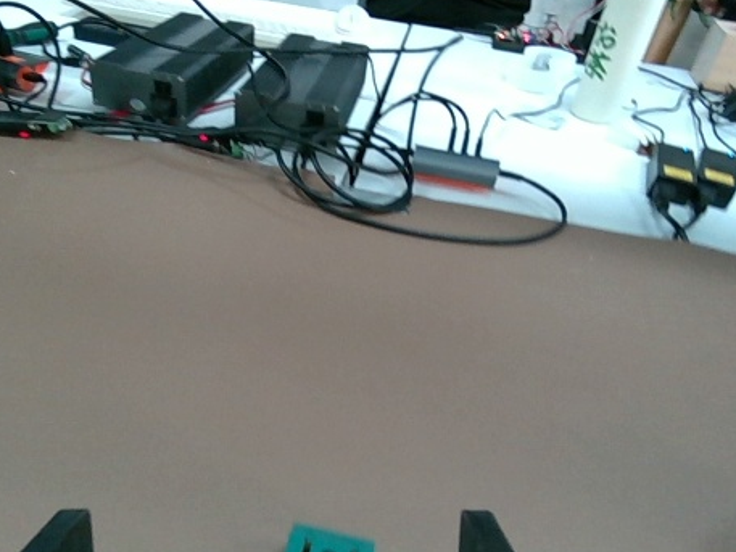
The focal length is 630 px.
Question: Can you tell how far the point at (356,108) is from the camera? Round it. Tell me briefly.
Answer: That's 84 cm.

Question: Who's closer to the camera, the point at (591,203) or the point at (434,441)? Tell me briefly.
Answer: It's the point at (434,441).

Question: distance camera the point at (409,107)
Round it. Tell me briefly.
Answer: I'd estimate 86 cm.

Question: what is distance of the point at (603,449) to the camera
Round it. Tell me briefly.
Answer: Looks like 42 cm.

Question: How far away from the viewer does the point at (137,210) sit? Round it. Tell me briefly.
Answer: That's 57 cm.

